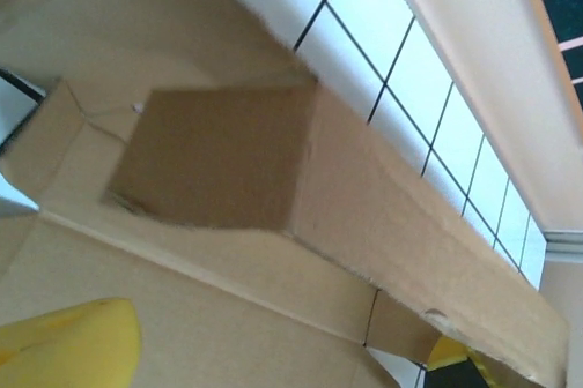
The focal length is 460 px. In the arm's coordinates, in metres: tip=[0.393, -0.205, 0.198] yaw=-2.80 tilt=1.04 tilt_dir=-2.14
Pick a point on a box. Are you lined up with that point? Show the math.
Box: at (178, 238)
Where the gripper would land if lowered vertically: (33, 254)
Offset right in the image ≈ 0.071 m
Offset up in the image ≈ 0.003 m
Image right, in the arm's axes = (cos(yaw), sin(yaw)) = (cos(-2.80), sin(-2.80)) = (-0.942, -0.335)
Image up, in the arm's axes = (-sin(yaw), cos(yaw)) = (0.335, -0.942)
Move = offset right × image right + offset up × image up = 0.071 × (-0.942, -0.335) + 0.003 × (0.335, -0.942) = (-0.066, -0.027) m
Target = tip + move = (0.393, -0.205) + (-0.066, -0.027) = (0.327, -0.232) m
Distance to move = √((-0.066)² + (-0.027)²) = 0.071 m
Lined up (within 0.02 m)? 0.071 ≥ 0.02, so no
